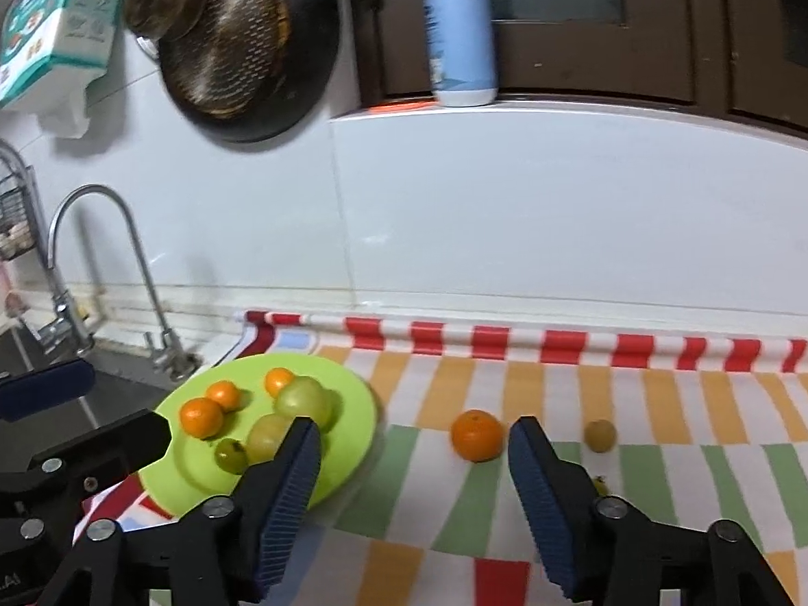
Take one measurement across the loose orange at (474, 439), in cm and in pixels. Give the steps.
Actual size ≈ 4.1 cm
Endpoints: (471, 462), (480, 410)
Size in the image = sqrt((480 - 471)^2 + (462 - 410)^2) = 53 px
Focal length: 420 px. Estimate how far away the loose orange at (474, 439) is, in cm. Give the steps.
Depth = focal length * actual size / size in the image = 420 * 4.1 / 53 = 32.5 cm
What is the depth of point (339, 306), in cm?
46.9
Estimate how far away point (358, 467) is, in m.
0.32
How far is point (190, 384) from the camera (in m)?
0.39
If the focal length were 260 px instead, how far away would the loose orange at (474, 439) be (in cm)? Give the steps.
Depth = focal length * actual size / size in the image = 260 * 4.1 / 53 = 20.1 cm
